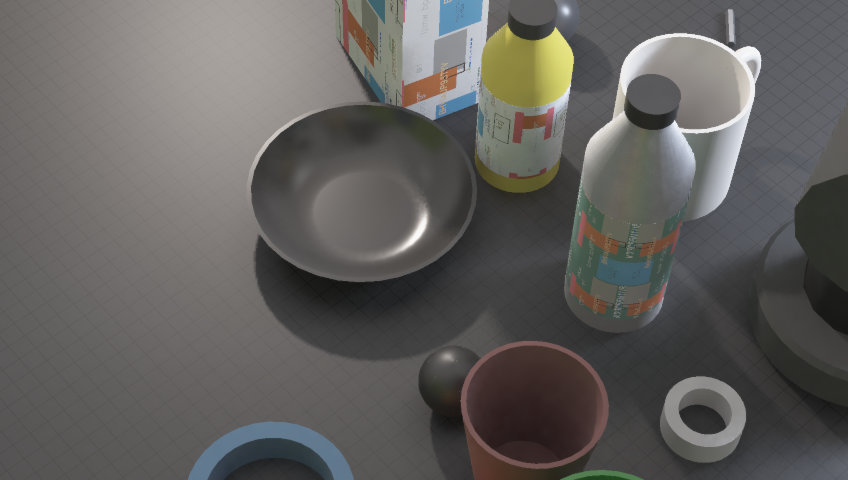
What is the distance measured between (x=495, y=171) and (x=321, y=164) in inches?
4.66

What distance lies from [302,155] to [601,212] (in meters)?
0.243

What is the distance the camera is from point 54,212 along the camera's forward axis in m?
1.054

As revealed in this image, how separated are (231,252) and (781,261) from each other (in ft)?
1.159

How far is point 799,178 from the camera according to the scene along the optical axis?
1.085m

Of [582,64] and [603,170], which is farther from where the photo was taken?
[582,64]

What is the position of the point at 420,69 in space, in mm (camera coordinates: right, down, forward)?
(-2, -114, 1059)

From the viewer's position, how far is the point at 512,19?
97.0 centimetres

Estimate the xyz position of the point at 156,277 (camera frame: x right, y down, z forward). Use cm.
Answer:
(-17.3, 2.4, 102.5)

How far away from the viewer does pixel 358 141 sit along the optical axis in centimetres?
108.3

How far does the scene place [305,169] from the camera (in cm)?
107.1

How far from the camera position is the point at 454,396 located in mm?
937

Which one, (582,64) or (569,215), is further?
(582,64)

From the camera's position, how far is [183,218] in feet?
3.457

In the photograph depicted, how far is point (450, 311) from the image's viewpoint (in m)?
1.013

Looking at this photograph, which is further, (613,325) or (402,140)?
(402,140)

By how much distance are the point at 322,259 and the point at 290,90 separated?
156mm
